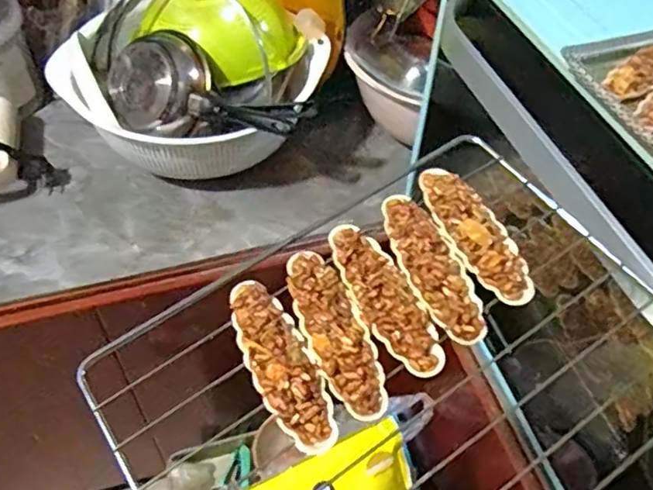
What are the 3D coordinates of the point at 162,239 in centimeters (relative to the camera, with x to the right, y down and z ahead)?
(-25.3, -0.9, 91.1)

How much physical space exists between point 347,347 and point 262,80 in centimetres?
64.9

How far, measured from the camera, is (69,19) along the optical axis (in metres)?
1.016

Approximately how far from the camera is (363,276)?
343mm

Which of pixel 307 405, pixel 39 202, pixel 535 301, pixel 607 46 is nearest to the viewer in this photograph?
pixel 307 405

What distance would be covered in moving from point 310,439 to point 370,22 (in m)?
0.817

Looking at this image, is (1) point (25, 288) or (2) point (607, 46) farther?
(1) point (25, 288)

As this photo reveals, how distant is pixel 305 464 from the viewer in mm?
617

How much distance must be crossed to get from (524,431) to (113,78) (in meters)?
0.701

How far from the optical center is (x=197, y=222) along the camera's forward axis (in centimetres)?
92.5

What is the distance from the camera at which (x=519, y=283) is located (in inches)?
13.61

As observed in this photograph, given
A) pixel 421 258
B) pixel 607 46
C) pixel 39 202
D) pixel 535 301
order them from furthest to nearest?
1. pixel 39 202
2. pixel 535 301
3. pixel 607 46
4. pixel 421 258

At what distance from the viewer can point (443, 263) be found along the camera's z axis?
348 millimetres

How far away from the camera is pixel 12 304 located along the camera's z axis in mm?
828

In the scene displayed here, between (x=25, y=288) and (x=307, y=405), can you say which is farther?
(x=25, y=288)

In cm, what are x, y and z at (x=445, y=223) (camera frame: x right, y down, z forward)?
(7.3, -1.3, 36.8)

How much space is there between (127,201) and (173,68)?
0.844ft

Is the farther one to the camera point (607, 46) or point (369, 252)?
point (607, 46)

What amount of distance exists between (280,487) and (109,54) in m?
0.689

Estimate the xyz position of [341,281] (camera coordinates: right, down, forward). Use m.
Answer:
(0.008, 0.021, 0.347)

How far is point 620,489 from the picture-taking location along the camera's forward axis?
76.1 centimetres

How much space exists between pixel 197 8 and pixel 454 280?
2.304 feet

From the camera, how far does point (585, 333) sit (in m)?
0.646
